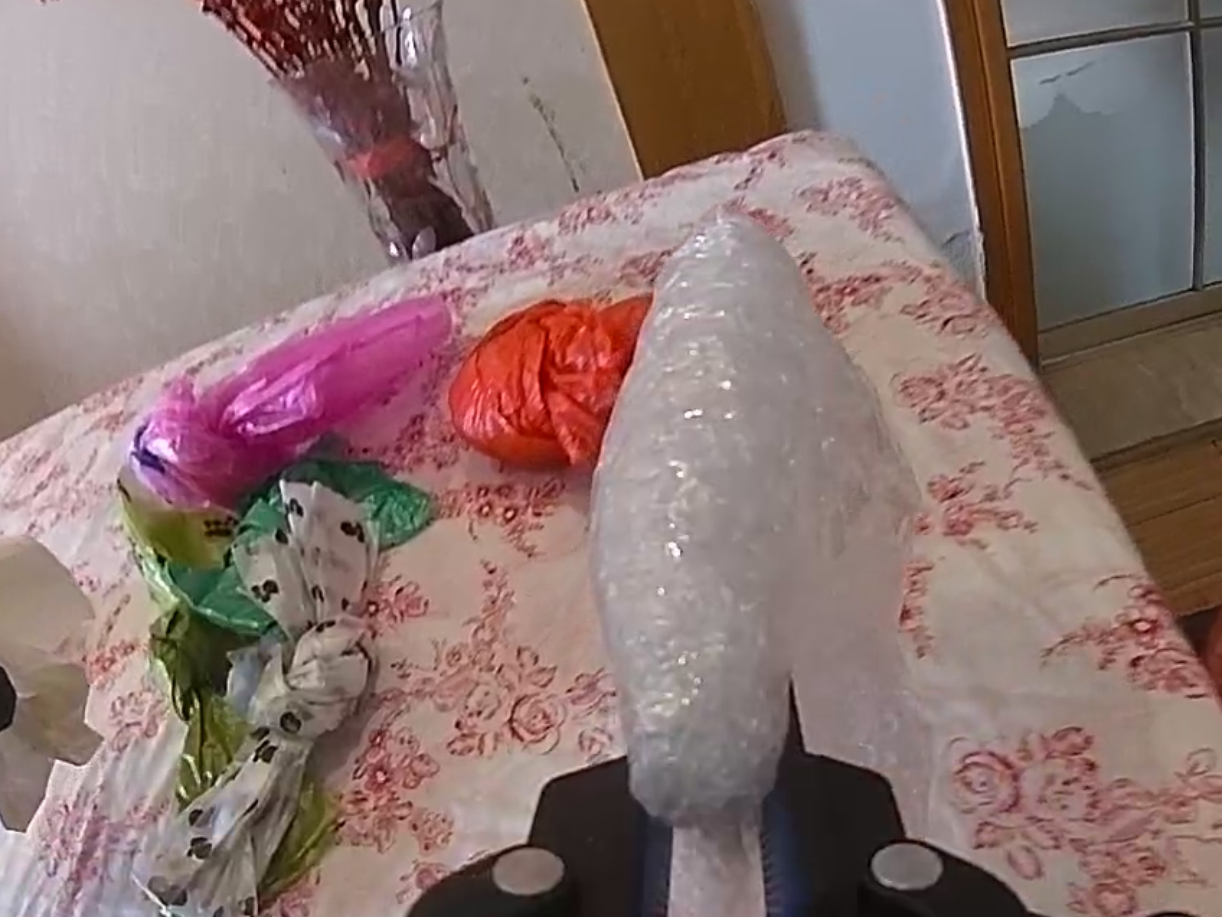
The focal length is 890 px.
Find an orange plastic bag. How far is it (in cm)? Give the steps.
Position in the image: (531, 398)
Edge pixels: (509, 462), (566, 302)
Apparent size = sqrt((566 - 509)^2 + (462 - 302)^2) = 170 px
Real size ≈ 5.8 cm
Distance = focal length * real size / apparent size = 890 * 5.8 / 170 = 30.4 cm
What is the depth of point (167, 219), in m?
0.861
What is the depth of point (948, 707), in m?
0.202
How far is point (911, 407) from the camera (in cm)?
28.9
